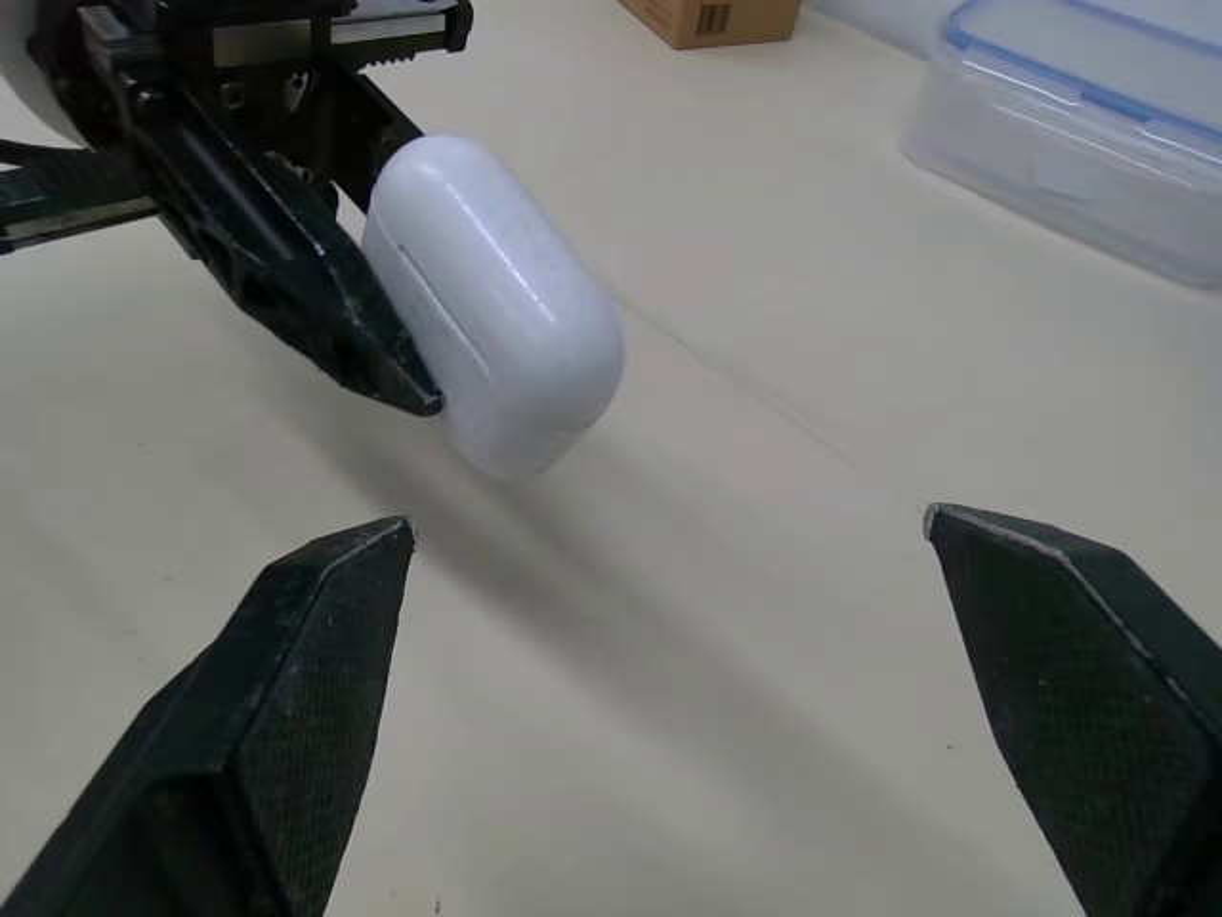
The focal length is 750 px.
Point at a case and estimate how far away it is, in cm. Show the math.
Position in the image: (493, 298)
Edges: (421, 137), (570, 447)
Size in pixels = √((570 - 421)² + (447 - 137)²) = 344 px
Real size ≈ 5.7 cm
Distance from the camera = focal length · real size / size in pixels = 750 · 5.7 / 344 = 12.4 cm
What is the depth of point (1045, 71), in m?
0.41
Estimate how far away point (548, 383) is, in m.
0.12
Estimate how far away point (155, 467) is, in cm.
25.4
